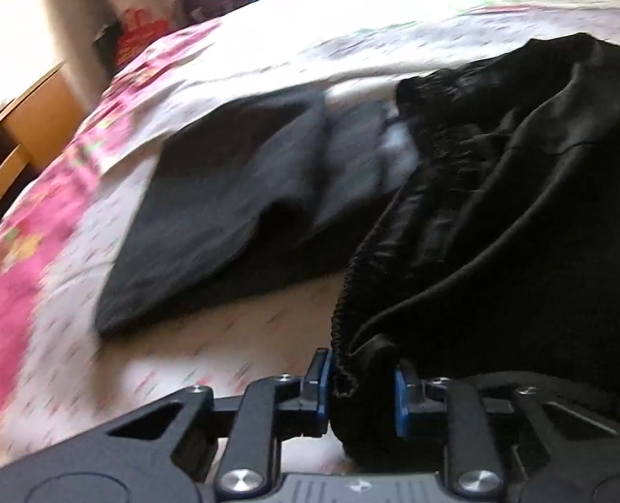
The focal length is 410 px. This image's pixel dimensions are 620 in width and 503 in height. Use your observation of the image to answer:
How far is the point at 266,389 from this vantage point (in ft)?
0.322

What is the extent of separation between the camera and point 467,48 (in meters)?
0.414

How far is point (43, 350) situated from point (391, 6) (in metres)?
0.715

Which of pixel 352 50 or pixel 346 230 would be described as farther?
pixel 352 50

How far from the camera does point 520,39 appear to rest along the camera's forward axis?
15.62 inches

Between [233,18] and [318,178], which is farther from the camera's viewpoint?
[233,18]

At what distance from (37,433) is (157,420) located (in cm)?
27.6

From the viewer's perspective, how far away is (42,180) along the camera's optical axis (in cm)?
66.9

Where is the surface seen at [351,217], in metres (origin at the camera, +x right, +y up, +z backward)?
(0.023, 0.019, -0.231)

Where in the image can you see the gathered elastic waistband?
(356,280)

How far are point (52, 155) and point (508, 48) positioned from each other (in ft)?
4.449

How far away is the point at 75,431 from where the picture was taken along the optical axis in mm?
239

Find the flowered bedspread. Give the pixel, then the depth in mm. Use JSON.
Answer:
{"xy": [57, 225], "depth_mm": 486}

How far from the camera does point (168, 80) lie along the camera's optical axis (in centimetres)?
74.7

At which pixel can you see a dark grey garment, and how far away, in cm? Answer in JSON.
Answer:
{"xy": [225, 193], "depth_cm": 29.2}

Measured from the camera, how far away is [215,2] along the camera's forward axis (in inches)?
73.02

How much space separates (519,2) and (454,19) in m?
0.131

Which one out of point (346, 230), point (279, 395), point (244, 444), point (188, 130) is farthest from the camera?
point (188, 130)

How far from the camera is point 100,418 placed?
235mm

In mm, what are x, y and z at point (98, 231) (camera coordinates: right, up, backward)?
(-227, 23, -393)
